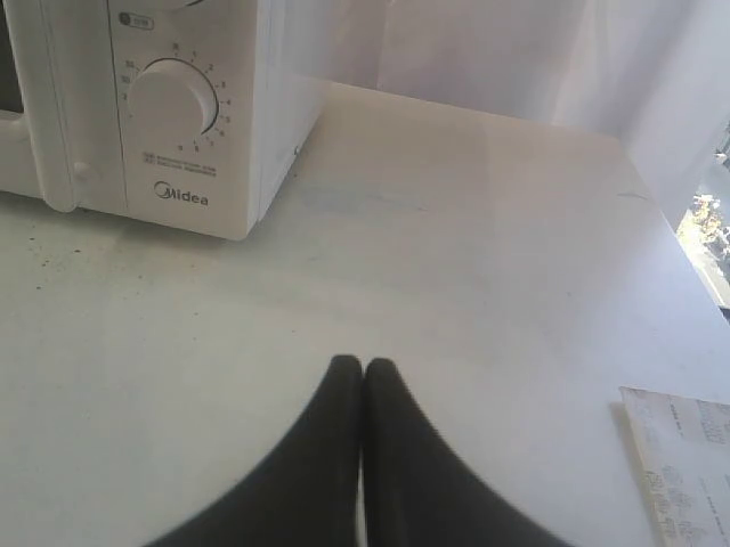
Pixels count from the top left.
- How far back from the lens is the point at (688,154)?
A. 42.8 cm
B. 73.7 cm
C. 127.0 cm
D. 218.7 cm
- B. 73.7 cm
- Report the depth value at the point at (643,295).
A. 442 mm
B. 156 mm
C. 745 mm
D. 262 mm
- A. 442 mm
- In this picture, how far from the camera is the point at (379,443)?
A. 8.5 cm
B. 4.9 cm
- A. 8.5 cm
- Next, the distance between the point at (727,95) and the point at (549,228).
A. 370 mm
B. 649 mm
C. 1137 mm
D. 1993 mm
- A. 370 mm
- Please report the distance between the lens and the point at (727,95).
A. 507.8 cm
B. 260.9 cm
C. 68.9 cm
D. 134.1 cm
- C. 68.9 cm
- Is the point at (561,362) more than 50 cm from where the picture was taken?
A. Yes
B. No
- B. No
